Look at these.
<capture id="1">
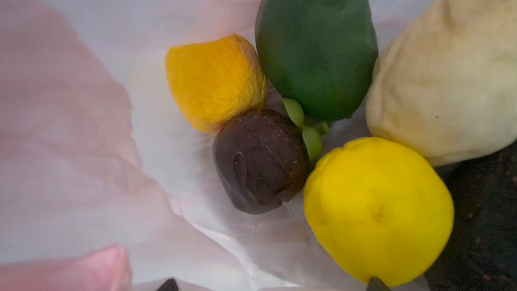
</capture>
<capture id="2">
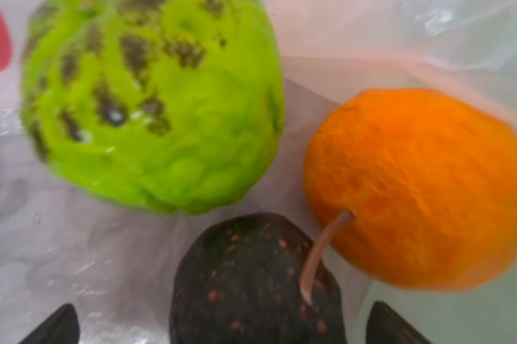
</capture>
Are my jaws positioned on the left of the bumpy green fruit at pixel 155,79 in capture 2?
No
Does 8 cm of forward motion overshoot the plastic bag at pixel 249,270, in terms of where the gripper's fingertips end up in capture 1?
Yes
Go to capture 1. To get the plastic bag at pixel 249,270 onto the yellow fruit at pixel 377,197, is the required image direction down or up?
Up
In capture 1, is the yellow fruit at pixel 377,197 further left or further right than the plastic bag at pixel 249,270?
Right
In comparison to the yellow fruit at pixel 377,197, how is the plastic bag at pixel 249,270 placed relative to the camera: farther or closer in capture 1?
Farther
